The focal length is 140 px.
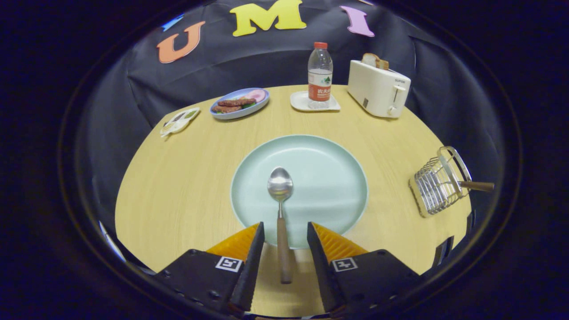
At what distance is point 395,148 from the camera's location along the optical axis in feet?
0.87

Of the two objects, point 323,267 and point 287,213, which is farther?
point 287,213

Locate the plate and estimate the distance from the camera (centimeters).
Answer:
[338, 178], 22.5 centimeters

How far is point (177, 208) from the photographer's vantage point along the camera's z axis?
0.20m

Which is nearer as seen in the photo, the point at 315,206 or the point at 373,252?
the point at 373,252

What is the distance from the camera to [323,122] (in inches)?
13.46

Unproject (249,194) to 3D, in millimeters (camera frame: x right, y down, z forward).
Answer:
(-62, 56, 216)

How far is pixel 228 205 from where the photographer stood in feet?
0.69

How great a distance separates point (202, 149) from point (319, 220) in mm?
319

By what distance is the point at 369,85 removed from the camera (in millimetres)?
288

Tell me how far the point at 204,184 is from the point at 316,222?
0.22 metres

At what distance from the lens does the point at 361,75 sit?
1.000 ft

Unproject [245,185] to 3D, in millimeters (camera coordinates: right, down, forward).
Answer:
(-70, 41, 223)

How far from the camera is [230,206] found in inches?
8.25

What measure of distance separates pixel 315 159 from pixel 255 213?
146 mm

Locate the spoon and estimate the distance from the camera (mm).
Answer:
(281, 209), 188 mm

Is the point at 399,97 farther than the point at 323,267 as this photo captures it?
Yes

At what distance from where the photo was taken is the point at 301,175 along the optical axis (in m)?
0.24

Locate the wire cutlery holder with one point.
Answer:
(438, 182)

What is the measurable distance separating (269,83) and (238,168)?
2.000 feet
